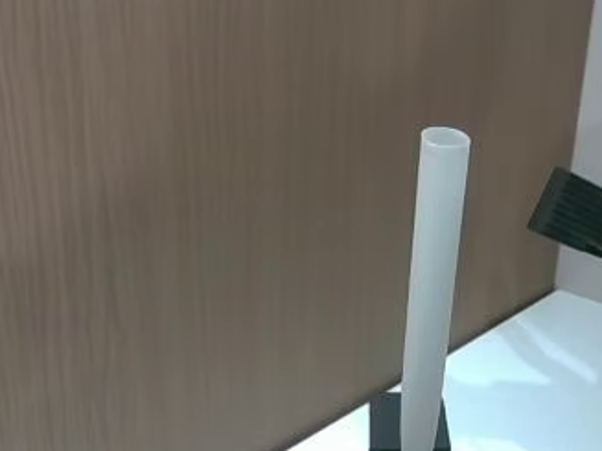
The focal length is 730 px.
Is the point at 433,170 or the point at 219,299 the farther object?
the point at 219,299

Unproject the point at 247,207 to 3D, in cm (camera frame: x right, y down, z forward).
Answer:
(-3.2, -1.1, 46.1)

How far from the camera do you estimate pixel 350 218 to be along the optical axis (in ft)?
1.753

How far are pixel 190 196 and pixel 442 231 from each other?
31.0cm

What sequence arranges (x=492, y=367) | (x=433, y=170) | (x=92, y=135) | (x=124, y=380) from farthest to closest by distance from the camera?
(x=492, y=367) → (x=124, y=380) → (x=92, y=135) → (x=433, y=170)

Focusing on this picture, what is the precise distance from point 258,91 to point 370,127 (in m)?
0.110

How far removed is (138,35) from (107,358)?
17.5cm

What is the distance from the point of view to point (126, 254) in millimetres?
406

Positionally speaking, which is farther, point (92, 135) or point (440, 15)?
point (440, 15)

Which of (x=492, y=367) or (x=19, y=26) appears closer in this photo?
(x=19, y=26)

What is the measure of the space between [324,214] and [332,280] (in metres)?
0.055

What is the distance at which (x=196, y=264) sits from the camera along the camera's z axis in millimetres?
443

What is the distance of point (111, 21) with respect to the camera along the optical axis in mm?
367

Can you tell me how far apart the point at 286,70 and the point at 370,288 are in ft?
0.655

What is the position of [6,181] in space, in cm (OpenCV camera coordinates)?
(-13.5, -2.0, 35.0)

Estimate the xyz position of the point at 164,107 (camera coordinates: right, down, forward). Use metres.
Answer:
(-0.072, -0.063, 0.399)

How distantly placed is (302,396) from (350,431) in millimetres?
52

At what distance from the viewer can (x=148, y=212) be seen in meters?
0.410

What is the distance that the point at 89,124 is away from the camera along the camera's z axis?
0.373 meters

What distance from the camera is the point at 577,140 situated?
758mm

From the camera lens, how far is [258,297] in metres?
0.489

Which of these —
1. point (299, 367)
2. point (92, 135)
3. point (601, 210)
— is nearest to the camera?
point (601, 210)

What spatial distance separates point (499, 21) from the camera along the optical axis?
1.968 ft
